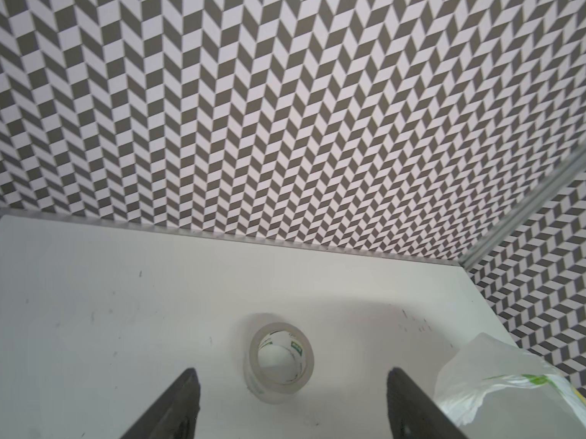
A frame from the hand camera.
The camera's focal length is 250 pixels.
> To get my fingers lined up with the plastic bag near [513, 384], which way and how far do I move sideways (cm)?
right by 23.1 centimeters
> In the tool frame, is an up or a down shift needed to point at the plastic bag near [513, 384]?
down
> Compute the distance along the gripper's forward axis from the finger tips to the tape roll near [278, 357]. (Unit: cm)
23.6 centimeters
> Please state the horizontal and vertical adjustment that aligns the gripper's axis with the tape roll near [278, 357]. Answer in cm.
left by 0.5 centimeters, down by 28.3 centimeters
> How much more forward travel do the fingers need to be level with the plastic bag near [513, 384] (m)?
0.099 meters
